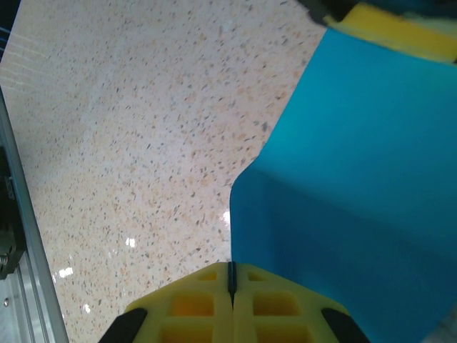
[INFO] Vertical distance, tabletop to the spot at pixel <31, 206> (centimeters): 0.0
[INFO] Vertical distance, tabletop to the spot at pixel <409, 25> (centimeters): 3.2
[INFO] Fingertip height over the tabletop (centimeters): 4.6
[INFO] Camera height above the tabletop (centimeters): 12.4
